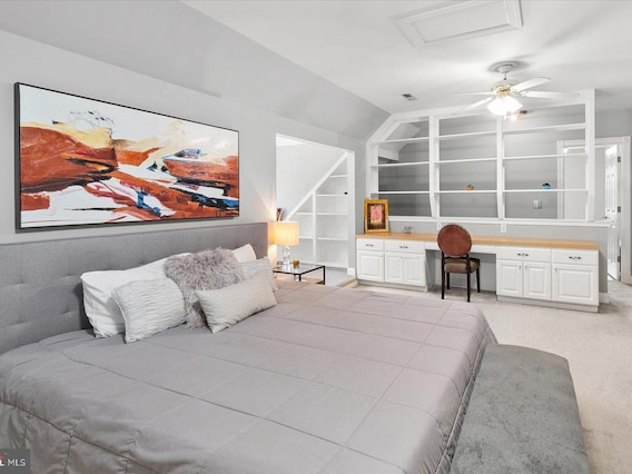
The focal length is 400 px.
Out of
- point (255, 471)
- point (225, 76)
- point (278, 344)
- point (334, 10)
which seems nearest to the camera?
point (255, 471)

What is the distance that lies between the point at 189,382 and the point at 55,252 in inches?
48.1

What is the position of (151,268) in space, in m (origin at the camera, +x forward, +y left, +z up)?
(2.51, 1.03, -0.20)

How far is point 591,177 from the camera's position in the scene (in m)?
4.73

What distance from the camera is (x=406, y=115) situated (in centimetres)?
587

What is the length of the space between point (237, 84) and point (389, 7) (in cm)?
140

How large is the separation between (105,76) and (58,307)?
4.79 feet

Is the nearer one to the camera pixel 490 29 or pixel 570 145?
pixel 490 29

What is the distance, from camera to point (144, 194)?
9.14 ft

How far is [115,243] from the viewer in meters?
2.52

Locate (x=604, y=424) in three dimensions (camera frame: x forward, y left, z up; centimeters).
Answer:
(230, -163, -106)

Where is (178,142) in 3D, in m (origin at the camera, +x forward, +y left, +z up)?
(3.02, 1.03, 0.71)

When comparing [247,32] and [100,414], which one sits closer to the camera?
[100,414]

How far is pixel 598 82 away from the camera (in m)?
4.43

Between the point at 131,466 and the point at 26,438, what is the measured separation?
640 millimetres

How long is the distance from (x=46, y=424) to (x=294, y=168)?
577 centimetres

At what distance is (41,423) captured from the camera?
1.52m

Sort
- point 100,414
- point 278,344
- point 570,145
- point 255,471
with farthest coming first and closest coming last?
1. point 570,145
2. point 278,344
3. point 100,414
4. point 255,471

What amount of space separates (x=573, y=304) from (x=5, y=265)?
512cm

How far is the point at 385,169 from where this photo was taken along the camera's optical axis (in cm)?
697

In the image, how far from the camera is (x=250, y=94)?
3.62 meters

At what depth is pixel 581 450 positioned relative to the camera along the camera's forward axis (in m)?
1.39
